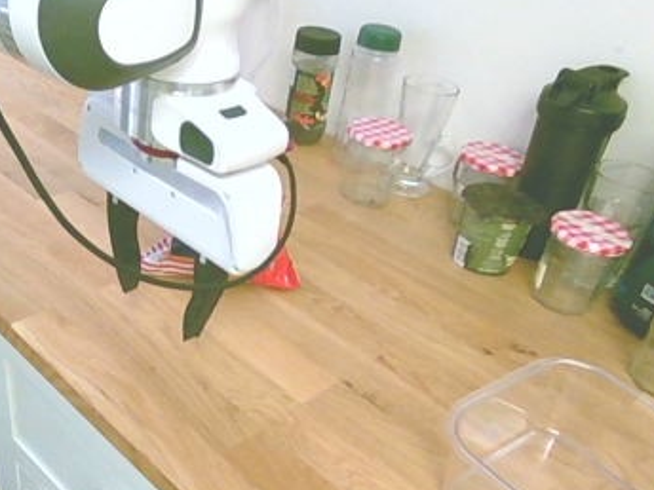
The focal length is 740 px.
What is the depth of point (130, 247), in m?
0.647
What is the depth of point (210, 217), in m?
0.537
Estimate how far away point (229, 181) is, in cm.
50.0
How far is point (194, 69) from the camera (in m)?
0.489
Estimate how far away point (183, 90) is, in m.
0.495
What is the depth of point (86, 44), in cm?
40.3
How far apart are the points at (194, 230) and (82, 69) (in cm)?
16.7
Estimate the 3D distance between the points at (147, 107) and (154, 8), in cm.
9.6
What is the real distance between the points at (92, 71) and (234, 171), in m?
0.121
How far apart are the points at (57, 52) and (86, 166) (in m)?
0.223
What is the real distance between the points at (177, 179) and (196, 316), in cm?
11.5
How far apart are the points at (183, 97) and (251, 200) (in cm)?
8.2
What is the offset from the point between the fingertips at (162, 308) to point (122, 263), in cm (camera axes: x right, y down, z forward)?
-3.5, -4.0, -0.2
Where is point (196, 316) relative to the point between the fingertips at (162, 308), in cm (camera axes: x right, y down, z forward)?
3.2, 0.8, -5.0
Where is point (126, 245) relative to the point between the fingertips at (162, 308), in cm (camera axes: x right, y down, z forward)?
-3.0, -5.4, -1.4
